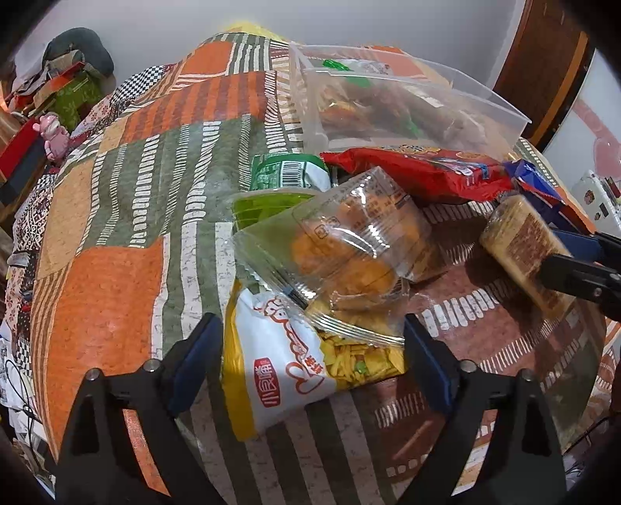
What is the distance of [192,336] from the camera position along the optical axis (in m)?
0.083

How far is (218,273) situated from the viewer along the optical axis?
0.428 feet

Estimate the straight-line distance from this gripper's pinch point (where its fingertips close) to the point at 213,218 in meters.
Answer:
0.088

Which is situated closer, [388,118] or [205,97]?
[388,118]

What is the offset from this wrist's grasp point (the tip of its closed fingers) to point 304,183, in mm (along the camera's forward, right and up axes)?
(21, -4, 79)

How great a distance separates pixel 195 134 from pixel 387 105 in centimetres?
17.4

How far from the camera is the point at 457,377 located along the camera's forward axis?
0.061m

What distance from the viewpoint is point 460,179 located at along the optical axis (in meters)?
0.086

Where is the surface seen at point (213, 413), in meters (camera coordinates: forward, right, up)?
(0.089, -0.047, -0.078)

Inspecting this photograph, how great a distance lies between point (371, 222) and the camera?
10.0 centimetres

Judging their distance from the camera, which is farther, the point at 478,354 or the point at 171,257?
the point at 171,257

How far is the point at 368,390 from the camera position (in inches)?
3.92

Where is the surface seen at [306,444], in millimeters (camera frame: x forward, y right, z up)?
(86, -2, -92)

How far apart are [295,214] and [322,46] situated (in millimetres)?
256

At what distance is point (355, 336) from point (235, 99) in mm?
261

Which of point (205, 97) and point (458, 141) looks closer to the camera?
point (458, 141)

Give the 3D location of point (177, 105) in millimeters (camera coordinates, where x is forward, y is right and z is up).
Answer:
(199, -150, 164)

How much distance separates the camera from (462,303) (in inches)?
4.42

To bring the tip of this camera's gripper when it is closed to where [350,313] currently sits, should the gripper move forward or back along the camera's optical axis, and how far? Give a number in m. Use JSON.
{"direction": "back", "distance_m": 0.038}

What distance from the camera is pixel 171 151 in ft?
0.597

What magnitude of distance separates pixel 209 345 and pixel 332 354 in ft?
0.172

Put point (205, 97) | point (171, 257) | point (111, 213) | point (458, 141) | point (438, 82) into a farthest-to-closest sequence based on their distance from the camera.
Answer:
point (438, 82)
point (205, 97)
point (458, 141)
point (111, 213)
point (171, 257)

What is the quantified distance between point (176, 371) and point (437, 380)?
0.089 metres

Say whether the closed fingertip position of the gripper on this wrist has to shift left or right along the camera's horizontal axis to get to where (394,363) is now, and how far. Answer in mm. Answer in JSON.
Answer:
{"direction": "right", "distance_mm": 39}

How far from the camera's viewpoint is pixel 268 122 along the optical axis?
0.224m

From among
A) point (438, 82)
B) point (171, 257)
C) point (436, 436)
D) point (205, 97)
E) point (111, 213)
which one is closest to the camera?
point (436, 436)

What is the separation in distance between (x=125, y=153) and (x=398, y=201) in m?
0.253
